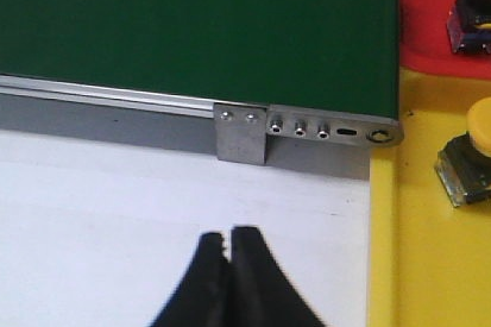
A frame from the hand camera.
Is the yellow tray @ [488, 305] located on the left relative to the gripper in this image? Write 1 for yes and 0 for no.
0

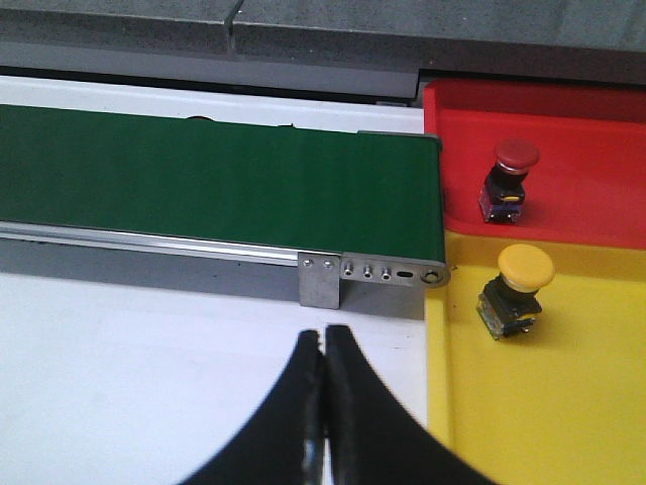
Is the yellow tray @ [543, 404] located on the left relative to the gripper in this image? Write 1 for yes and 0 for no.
0

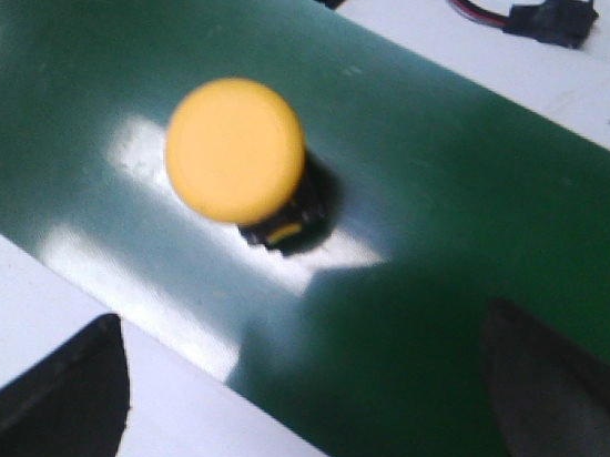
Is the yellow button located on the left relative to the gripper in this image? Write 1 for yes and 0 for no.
1

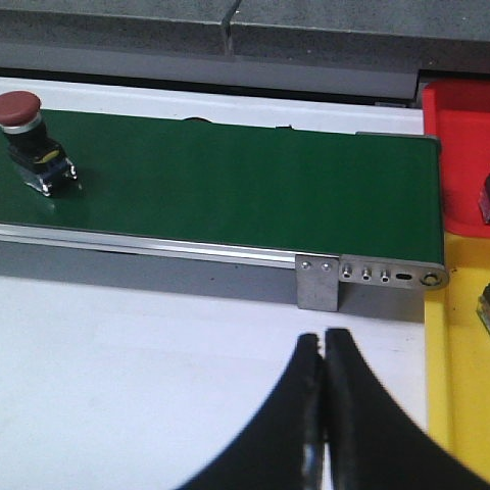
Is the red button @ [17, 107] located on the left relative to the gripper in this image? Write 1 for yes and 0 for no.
1

